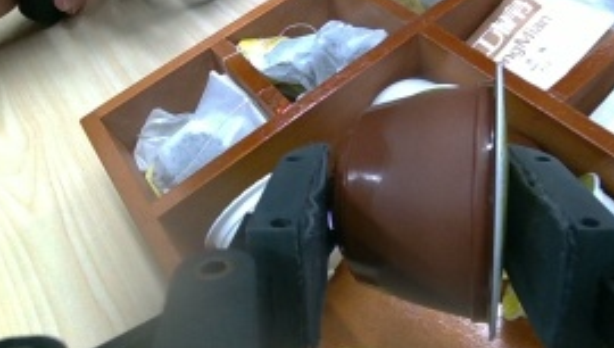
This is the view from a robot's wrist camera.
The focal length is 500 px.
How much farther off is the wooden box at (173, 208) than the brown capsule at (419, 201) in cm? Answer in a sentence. Compared with the brown capsule at (419, 201), the wooden box at (173, 208) is farther from the lens by 9.3 cm.
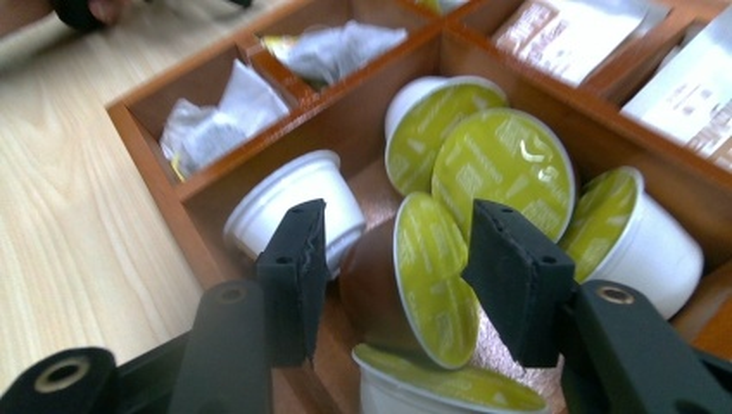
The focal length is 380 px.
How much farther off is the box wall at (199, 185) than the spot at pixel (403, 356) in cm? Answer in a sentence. Compared with the spot at pixel (403, 356), the box wall at (199, 185) is farther from the lens by 2.9 cm.
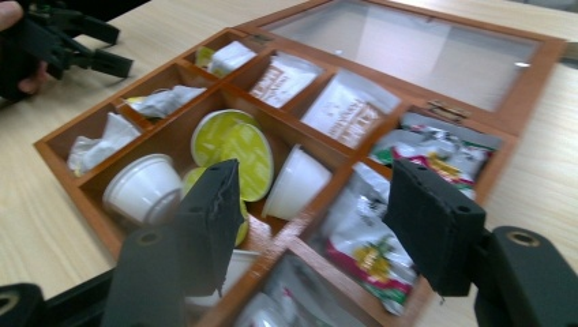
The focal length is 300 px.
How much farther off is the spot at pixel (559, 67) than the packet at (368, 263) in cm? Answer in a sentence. Compared with the packet at (368, 263), the spot at pixel (559, 67) is farther from the lens by 13.4 cm.
